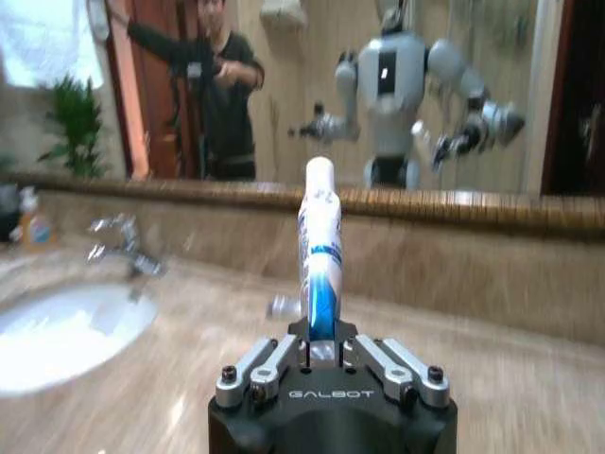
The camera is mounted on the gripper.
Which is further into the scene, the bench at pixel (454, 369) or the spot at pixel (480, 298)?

Comparing the bench at pixel (454, 369) with the spot at pixel (480, 298), the object at greater depth is the spot at pixel (480, 298).

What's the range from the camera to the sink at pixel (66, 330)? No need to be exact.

The range from the camera to the sink at pixel (66, 330) is 0.64 meters.

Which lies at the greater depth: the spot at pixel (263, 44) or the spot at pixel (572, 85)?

Of the spot at pixel (263, 44) and the spot at pixel (572, 85), the more remote from the camera is the spot at pixel (263, 44).

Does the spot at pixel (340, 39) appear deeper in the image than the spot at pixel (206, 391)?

yep

